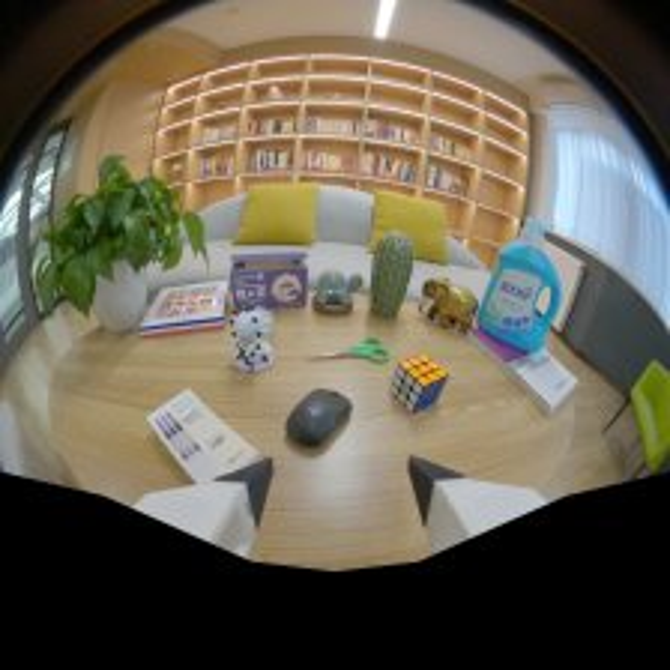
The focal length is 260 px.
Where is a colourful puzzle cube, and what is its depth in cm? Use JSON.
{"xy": [420, 384], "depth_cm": 31.5}
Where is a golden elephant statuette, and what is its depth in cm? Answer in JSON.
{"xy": [447, 303], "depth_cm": 51.3}
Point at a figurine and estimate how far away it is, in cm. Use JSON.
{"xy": [252, 339], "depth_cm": 34.7}
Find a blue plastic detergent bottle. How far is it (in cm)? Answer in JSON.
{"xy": [524, 291], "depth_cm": 41.2}
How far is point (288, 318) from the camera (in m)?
0.53
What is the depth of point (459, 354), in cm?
46.4
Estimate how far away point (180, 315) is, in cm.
45.5
